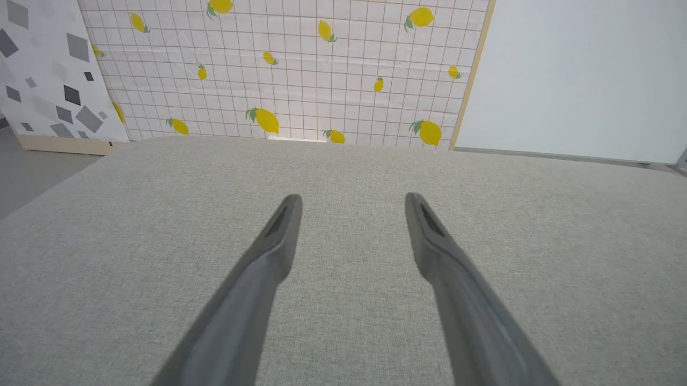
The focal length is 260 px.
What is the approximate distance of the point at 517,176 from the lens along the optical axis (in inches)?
14.57

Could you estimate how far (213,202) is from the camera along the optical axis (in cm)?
28.5

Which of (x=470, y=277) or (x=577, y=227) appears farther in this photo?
(x=577, y=227)

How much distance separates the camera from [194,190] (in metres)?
0.304

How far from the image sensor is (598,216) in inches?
11.65

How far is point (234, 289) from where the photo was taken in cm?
6.6

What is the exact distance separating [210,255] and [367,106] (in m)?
0.778

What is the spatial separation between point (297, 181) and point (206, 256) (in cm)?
13.5

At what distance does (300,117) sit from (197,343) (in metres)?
0.933

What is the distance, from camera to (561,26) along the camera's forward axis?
873 millimetres

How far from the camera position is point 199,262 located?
22.0 centimetres

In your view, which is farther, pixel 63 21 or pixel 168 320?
pixel 63 21

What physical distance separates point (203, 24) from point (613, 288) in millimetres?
1048

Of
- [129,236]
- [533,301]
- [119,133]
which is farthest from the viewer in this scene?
[119,133]

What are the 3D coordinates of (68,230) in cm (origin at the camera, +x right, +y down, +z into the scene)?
(-27.4, 4.7, 24.9)

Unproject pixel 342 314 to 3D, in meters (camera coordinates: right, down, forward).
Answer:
(0.000, 0.095, 0.188)

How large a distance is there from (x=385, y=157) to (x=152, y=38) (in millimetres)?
896

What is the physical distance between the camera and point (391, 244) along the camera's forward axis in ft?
0.793

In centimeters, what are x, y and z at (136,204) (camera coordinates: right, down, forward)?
(-22.7, 2.3, 28.2)

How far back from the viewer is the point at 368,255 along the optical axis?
0.229 meters

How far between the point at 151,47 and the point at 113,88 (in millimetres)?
240

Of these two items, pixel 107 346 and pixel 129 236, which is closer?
pixel 107 346

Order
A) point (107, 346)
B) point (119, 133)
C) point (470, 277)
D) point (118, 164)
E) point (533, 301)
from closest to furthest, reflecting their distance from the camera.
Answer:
1. point (470, 277)
2. point (107, 346)
3. point (533, 301)
4. point (118, 164)
5. point (119, 133)
